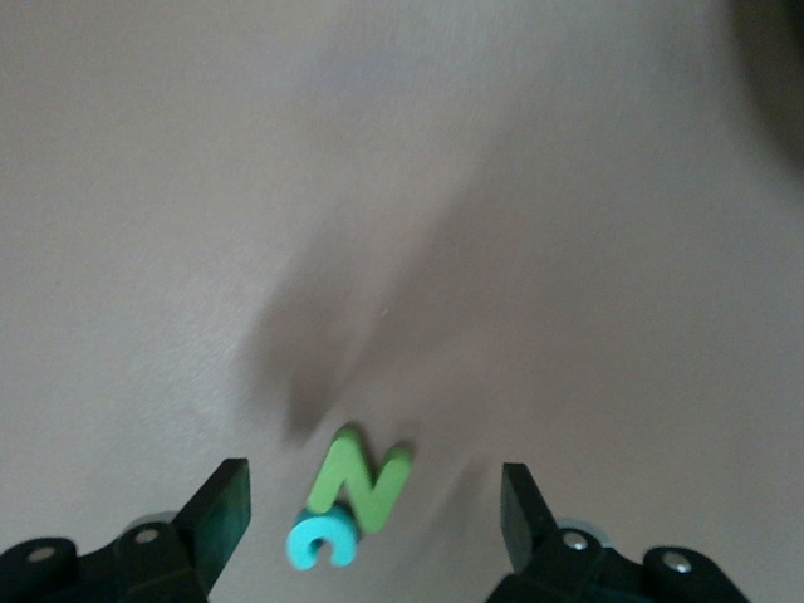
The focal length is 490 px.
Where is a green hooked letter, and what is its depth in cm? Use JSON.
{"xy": [344, 465], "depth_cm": 17.2}
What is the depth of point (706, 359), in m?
0.175
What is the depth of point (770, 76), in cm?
15.5
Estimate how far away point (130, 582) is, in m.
0.092
